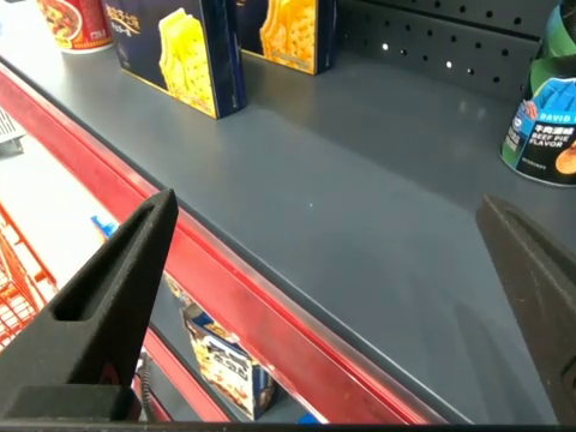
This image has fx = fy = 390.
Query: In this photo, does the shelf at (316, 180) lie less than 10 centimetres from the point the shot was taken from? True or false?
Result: False.
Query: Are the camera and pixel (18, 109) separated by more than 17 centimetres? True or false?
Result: True.
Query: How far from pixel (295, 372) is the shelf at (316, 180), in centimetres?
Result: 11.9 centimetres.
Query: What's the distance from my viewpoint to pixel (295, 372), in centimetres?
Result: 19.4 centimetres.
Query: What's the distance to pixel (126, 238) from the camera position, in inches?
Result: 3.9 inches.
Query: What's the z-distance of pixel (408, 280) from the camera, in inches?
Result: 7.6 inches.
